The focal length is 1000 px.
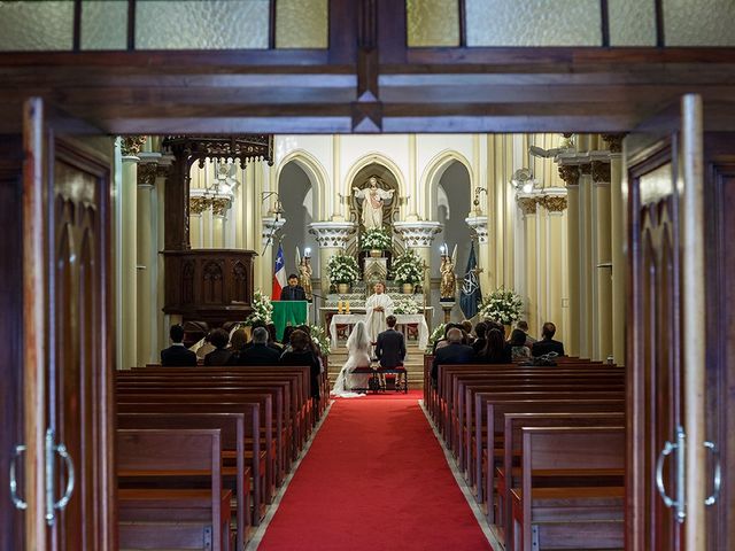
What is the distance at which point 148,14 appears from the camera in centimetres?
393

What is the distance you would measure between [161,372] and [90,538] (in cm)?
672

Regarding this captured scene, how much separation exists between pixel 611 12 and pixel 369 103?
102 centimetres

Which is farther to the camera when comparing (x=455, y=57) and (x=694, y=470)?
(x=455, y=57)

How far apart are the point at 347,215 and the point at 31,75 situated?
26067 millimetres

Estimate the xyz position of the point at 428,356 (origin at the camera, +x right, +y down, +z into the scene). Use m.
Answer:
(0.90, 1.19, 14.61)

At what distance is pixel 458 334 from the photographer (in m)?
12.4

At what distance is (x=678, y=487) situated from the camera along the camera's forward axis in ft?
10.9

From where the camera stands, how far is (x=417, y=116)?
410 centimetres

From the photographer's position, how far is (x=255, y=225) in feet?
87.9

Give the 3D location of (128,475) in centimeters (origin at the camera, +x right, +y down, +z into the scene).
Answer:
(-149, 125, 622)

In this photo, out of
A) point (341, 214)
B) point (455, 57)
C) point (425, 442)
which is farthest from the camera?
point (341, 214)

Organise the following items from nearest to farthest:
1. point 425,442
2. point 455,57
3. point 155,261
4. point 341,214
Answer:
1. point 455,57
2. point 425,442
3. point 155,261
4. point 341,214

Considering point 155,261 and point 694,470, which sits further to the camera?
point 155,261

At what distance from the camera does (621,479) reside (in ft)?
20.1

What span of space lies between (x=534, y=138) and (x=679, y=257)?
18.5 m

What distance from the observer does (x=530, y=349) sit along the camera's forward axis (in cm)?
1280

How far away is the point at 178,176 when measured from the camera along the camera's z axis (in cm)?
1513

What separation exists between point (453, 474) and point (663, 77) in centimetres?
564

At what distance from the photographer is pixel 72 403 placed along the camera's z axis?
380cm

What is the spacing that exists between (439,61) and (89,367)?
6.00 ft

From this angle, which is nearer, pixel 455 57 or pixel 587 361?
pixel 455 57

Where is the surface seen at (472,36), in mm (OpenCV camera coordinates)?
(411, -937, 3904)
